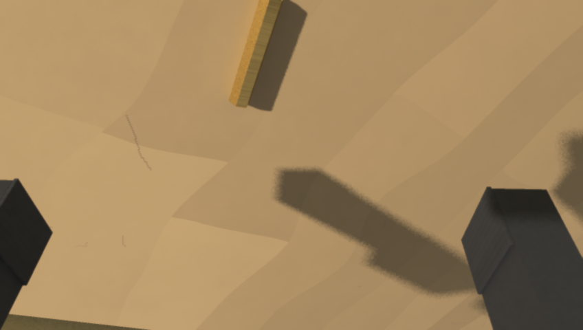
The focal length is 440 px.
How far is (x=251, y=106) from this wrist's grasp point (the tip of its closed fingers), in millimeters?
80

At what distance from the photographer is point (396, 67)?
188 mm

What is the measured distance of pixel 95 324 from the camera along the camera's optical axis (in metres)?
1.700

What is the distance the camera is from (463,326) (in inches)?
15.84

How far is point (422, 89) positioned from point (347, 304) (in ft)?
0.567

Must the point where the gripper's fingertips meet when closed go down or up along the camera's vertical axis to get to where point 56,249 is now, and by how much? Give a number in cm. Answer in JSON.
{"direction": "down", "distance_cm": 2.7}

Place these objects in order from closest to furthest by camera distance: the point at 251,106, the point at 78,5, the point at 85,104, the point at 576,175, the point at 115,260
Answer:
the point at 78,5, the point at 85,104, the point at 251,106, the point at 115,260, the point at 576,175

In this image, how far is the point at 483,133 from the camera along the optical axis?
23.4 centimetres

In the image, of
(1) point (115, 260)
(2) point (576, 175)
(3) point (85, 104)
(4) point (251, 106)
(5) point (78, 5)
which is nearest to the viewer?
(5) point (78, 5)

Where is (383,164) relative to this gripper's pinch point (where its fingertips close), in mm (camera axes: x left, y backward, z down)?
(-57, -119, -11)

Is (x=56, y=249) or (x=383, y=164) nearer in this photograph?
(x=56, y=249)

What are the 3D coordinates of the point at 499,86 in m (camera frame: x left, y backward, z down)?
(-0.102, -0.215, -0.038)

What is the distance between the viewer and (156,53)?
152 mm

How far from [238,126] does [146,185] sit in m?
0.047

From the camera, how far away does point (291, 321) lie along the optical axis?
0.986 feet

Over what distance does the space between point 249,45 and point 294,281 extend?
16.3 centimetres

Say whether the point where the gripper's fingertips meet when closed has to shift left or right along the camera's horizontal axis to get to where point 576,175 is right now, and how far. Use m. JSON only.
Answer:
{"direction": "right", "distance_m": 0.200}

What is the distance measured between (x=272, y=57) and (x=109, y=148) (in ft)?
0.238

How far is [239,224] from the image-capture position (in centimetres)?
22.1

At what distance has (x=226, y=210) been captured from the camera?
21.2 centimetres

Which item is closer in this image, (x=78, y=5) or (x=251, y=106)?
(x=78, y=5)

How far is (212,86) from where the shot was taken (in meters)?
0.167

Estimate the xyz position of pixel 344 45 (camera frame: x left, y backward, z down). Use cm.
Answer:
(-2.1, -17.3, -4.7)

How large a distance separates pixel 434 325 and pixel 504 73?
9.92 inches

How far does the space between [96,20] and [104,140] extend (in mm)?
47

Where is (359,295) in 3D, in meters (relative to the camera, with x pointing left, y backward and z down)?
(-0.048, -0.306, 0.092)
